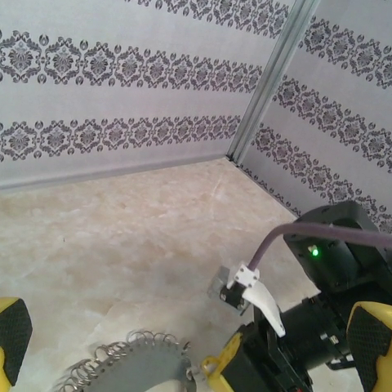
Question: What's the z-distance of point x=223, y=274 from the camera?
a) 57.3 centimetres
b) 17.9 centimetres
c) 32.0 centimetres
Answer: c) 32.0 centimetres

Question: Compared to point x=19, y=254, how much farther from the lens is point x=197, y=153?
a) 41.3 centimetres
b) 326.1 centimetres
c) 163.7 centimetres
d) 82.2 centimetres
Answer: a) 41.3 centimetres

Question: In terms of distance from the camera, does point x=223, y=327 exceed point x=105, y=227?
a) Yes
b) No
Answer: b) No

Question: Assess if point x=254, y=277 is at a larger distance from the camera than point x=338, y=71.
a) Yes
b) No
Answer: b) No

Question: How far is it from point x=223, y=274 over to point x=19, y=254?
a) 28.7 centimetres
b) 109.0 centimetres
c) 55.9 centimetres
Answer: a) 28.7 centimetres

